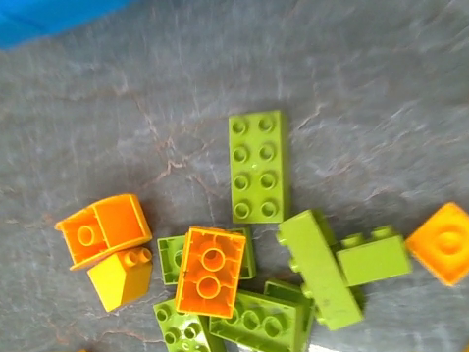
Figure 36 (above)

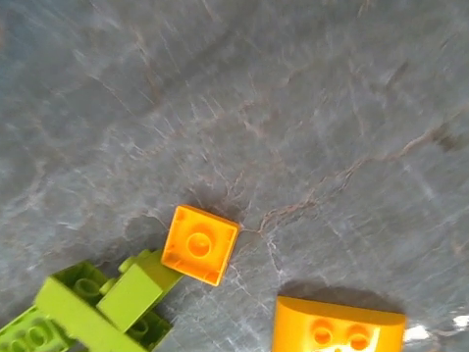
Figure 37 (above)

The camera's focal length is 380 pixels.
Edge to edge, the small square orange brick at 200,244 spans 3 centimetres.
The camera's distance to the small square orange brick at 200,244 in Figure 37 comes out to 19 centimetres.
